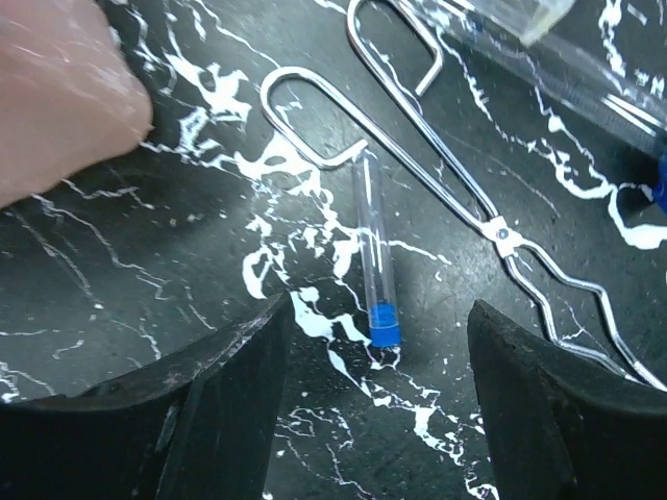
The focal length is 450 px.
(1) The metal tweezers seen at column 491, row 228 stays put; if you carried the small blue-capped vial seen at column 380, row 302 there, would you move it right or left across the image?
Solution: right
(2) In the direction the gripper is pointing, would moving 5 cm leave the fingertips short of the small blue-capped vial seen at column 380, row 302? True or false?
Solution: false
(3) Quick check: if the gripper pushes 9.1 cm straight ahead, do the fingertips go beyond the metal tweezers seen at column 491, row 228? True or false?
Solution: true
